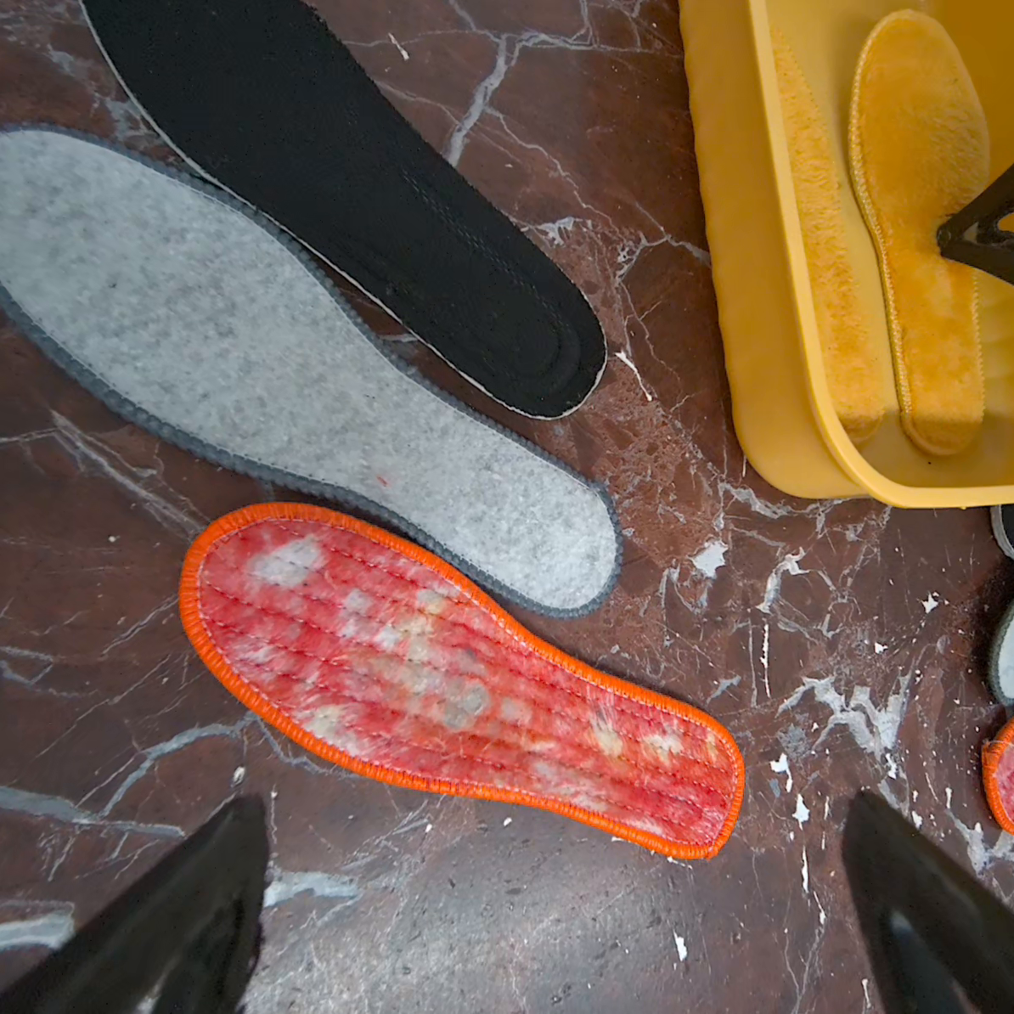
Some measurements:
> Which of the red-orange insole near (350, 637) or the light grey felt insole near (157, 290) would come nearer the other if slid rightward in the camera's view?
the light grey felt insole
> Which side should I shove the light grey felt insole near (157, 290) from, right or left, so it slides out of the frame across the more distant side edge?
left
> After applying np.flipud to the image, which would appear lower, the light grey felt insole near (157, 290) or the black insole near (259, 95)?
the black insole
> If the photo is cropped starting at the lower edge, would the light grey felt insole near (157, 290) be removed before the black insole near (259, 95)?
yes
